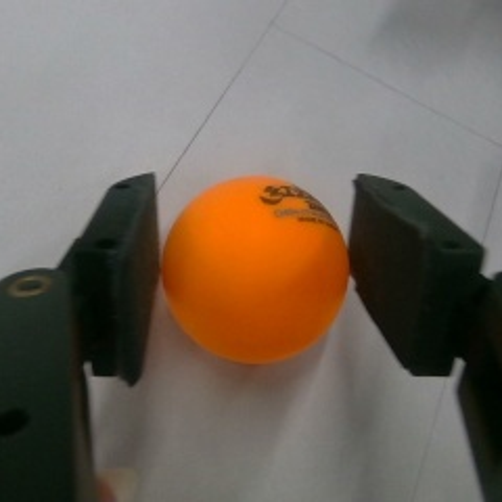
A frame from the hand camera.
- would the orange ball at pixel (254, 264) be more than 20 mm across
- yes
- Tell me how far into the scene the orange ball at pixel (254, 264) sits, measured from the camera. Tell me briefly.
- The range from the camera to the orange ball at pixel (254, 264) is 82 mm.
